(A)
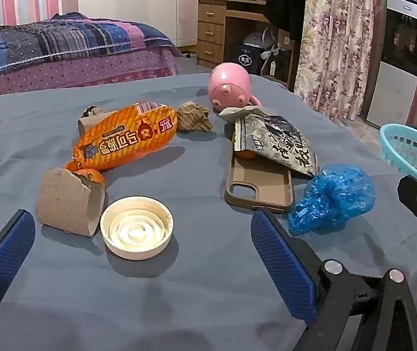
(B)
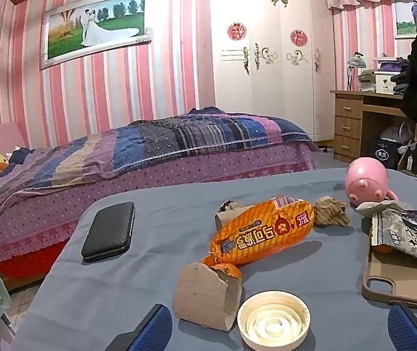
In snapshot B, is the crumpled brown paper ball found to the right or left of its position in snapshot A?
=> Right
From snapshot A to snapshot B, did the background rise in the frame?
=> No
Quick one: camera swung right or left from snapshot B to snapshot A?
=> Right
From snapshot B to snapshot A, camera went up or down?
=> Down
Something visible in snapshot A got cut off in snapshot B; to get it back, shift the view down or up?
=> Down
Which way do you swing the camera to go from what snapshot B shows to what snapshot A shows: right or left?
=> Right
